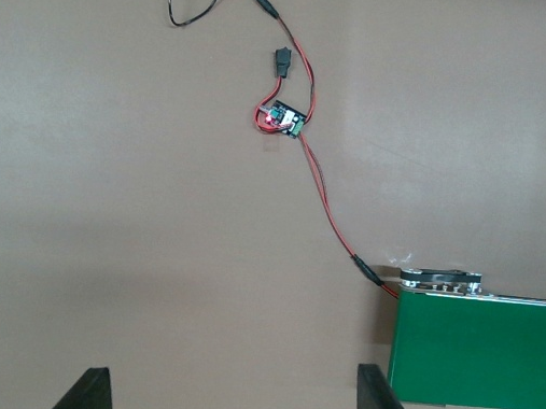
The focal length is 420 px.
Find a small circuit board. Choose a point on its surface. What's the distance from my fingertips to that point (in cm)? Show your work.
Where the fingertips would meet: pixel (236, 375), depth ~ 16.4 cm
Small circuit board: pixel (284, 116), depth ~ 57.3 cm
Ahead = object depth - fingertip depth = 57.3 - 16.4 = 40.9 cm
Right of the fingertips ~ 4.0 cm
Down from the fingertips ~ -20.1 cm
Straight-line distance = sqrt(ahead**2 + right**2 + down**2) = sqrt(40.9**2 + 4.0**2 + (-20.1)**2) = 45.7 cm
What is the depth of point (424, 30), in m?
0.575
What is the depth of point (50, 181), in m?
0.583
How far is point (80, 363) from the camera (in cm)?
60.9
